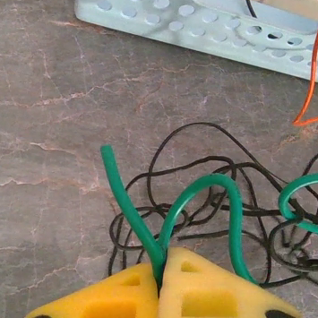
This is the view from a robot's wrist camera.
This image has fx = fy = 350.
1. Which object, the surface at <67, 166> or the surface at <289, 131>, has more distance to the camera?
surface at <289, 131>
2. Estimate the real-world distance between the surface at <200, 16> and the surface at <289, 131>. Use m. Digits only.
0.104
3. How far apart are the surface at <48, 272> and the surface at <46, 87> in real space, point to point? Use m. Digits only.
0.098
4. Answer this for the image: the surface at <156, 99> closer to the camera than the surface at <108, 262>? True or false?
false
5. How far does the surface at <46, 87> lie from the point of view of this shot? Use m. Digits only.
0.195
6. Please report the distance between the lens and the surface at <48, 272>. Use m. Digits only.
0.170
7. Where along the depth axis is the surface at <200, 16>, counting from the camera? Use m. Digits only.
0.195
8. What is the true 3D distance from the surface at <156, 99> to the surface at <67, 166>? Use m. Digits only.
0.069
